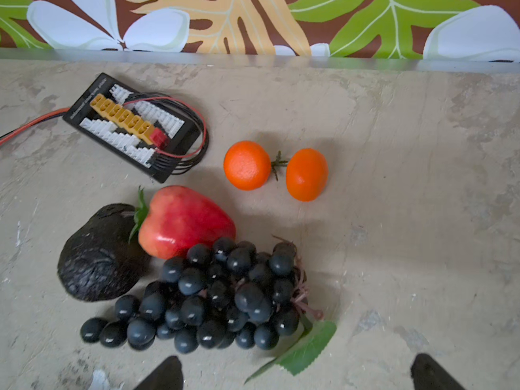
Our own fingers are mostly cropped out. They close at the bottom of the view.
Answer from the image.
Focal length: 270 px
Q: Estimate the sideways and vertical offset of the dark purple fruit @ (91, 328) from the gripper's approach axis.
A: You'd move 15.7cm to the left and 7.2cm down.
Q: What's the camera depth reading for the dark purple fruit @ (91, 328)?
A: I'd say 20.4cm.
